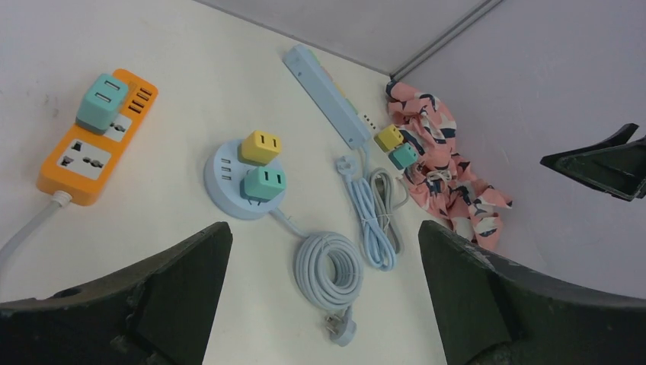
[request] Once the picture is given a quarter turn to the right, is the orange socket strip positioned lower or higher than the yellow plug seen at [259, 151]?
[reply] higher
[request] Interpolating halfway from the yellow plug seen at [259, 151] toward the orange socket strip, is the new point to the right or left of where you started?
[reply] left
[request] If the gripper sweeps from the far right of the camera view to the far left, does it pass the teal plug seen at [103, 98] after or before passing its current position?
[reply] after
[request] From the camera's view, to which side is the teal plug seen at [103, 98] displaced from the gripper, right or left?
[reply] left
